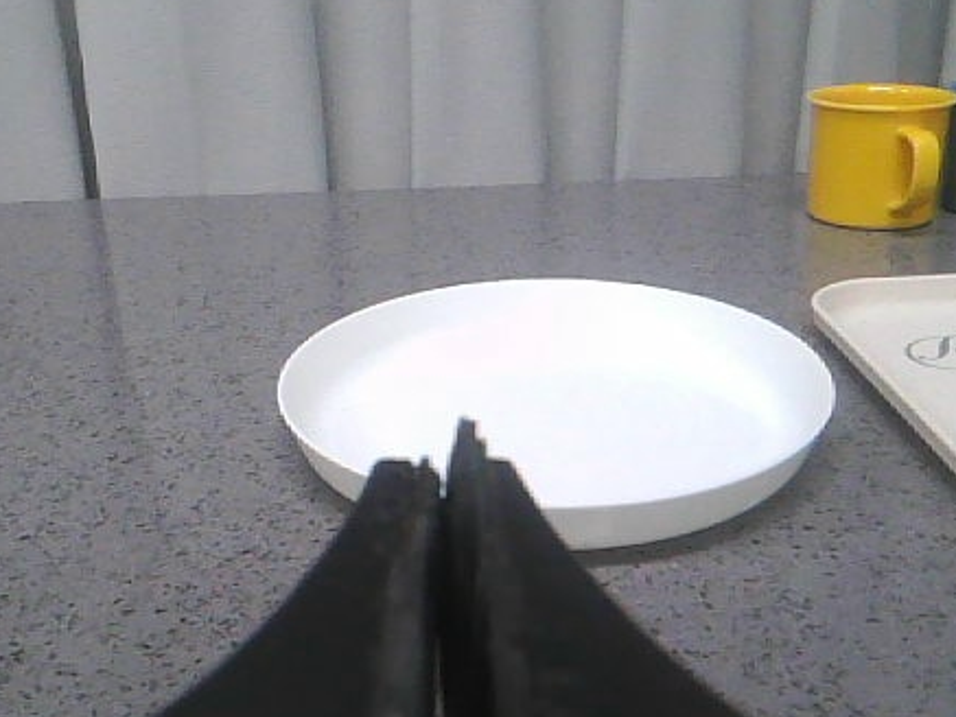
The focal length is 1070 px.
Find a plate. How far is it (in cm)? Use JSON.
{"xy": [556, 398], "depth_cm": 39.4}
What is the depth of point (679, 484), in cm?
32.9
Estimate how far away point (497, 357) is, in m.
0.429
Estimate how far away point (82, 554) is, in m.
0.309
